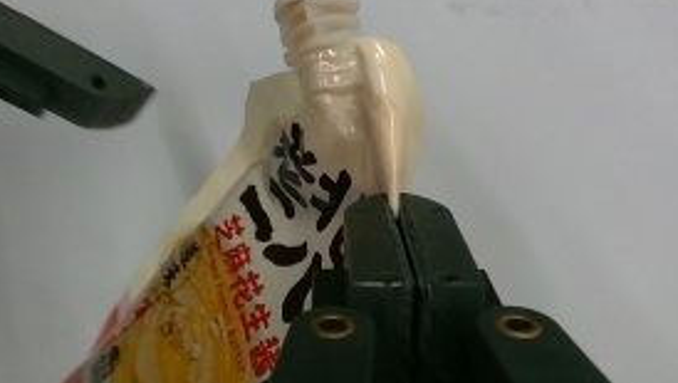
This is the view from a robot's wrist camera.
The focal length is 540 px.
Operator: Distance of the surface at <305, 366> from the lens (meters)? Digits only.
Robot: 0.061
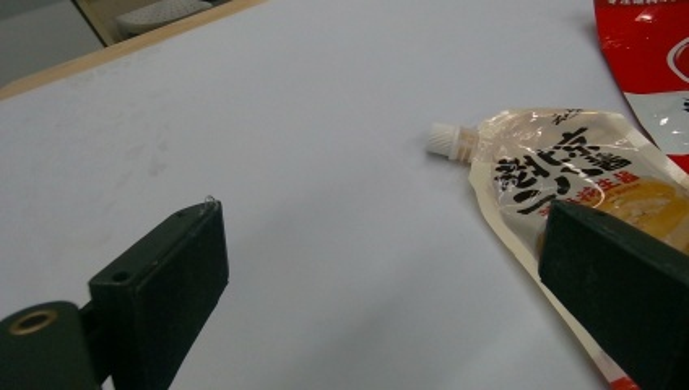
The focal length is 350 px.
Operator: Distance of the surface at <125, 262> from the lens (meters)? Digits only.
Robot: 0.065
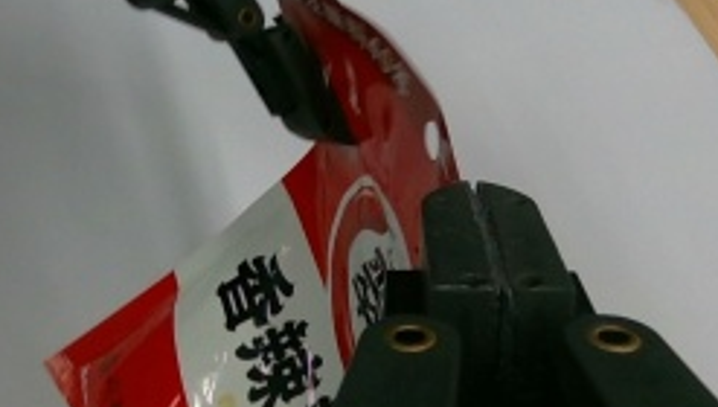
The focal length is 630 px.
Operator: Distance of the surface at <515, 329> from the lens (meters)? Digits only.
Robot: 0.077
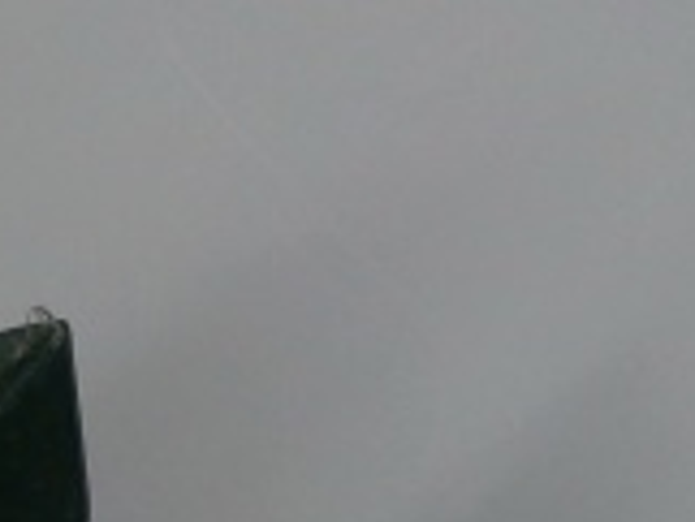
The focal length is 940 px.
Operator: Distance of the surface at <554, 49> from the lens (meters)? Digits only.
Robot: 0.235
